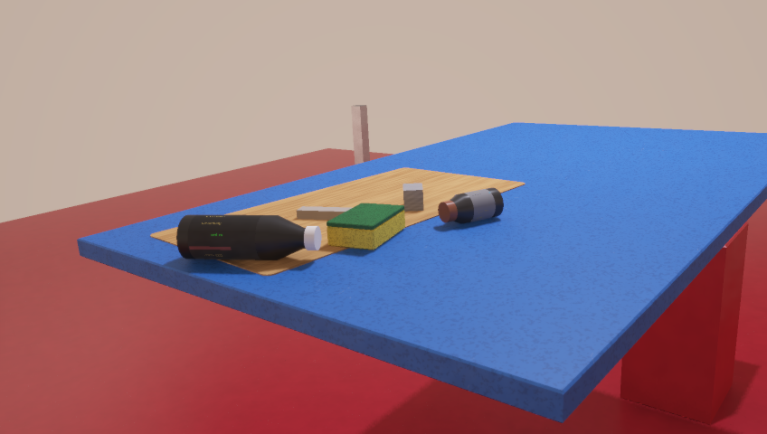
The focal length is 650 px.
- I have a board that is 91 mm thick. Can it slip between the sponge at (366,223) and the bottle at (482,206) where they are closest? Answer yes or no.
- no
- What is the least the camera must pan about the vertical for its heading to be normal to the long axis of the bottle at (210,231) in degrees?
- approximately 11°
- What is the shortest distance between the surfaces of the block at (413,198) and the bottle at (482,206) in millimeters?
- approximately 69 mm
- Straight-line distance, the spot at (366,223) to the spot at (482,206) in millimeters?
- approximately 187 mm
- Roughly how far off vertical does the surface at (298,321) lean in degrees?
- approximately 0°
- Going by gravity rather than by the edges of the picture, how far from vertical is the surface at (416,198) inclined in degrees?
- approximately 0°
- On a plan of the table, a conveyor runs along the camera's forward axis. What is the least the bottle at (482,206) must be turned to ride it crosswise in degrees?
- approximately 29°
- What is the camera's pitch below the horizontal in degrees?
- approximately 15°
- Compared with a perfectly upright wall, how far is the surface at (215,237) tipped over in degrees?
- approximately 17°
